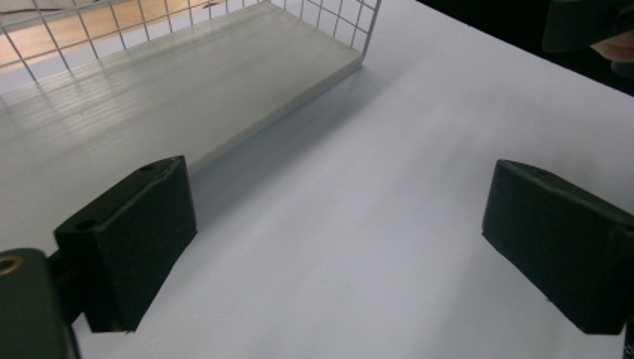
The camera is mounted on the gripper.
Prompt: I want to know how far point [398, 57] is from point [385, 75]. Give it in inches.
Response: 1.9 inches.

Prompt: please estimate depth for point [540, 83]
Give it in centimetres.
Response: 41.1 centimetres.

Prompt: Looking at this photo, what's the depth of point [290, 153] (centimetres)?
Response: 27.4 centimetres.

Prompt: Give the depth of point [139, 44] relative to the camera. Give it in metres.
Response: 0.314 metres.

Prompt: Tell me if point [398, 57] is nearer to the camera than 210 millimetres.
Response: No.

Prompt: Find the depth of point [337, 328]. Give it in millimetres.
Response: 195 millimetres.

